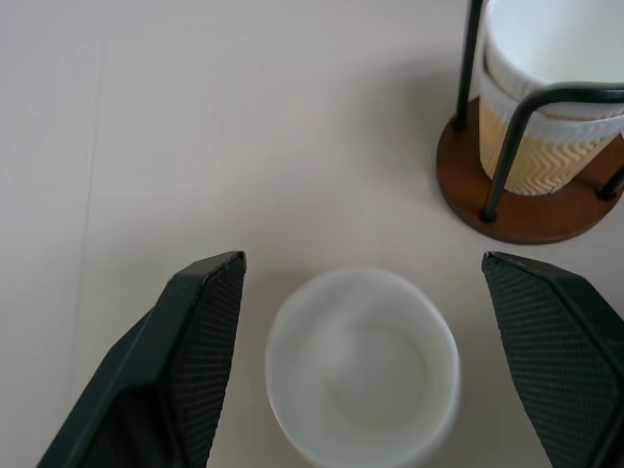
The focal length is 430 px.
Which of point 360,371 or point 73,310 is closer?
point 360,371

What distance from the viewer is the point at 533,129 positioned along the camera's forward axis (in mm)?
177

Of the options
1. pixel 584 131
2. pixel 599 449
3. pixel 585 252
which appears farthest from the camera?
pixel 585 252

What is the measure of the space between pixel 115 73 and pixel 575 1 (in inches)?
12.98

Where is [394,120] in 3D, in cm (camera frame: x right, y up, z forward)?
(5.4, 7.5, 27.6)

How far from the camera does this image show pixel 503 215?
0.24m

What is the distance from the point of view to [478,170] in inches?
9.70

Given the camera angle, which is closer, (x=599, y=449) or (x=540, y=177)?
(x=599, y=449)

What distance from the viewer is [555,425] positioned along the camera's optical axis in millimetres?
72

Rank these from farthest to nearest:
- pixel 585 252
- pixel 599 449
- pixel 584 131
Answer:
pixel 585 252 → pixel 584 131 → pixel 599 449

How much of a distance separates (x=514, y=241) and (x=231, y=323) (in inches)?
7.70

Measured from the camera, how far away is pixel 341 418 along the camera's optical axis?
0.647ft

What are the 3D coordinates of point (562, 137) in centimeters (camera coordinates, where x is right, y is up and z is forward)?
(10.5, 4.1, 17.5)

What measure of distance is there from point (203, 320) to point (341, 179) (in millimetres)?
210

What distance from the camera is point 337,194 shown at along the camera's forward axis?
27.0cm

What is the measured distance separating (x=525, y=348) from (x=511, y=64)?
0.13m

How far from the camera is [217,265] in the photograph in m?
0.09

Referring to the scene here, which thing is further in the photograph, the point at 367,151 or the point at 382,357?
the point at 367,151

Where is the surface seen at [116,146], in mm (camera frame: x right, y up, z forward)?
(-150, 68, 325)

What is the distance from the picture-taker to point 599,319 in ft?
0.22

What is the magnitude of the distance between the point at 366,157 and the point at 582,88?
0.14m

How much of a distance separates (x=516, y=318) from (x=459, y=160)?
181mm

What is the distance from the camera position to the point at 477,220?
9.36 inches
